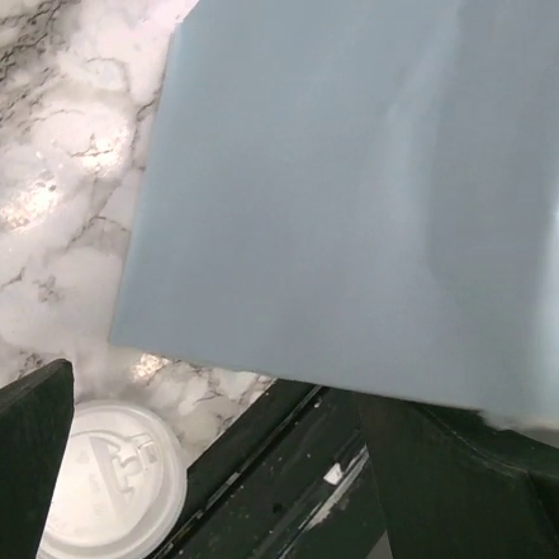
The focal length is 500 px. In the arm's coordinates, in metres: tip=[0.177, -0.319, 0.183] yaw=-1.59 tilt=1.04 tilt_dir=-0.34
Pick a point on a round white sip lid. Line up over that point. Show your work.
Round white sip lid: at (122, 487)
Going straight down, the gripper lands at: (96, 362)
Error right in the image ≈ 0.012 m
Error up in the image ≈ -0.071 m
Image right, in the arm's axes = (cos(yaw), sin(yaw)) = (cos(-1.59), sin(-1.59)) = (-0.019, -1.000)
Image up, in the arm's axes = (-sin(yaw), cos(yaw)) = (1.000, -0.019)
Move = error right · image right + error up · image up = 0.012 · (-0.019, -1.000) + (-0.071) · (1.000, -0.019) = (-0.071, -0.011) m
New position = tip + move = (0.177, -0.319) + (-0.071, -0.011) = (0.106, -0.330) m
Distance to move = √((-0.071)² + (-0.011)²) = 0.072 m
Already lined up (within 0.02 m)? 0.072 ≥ 0.02, so no
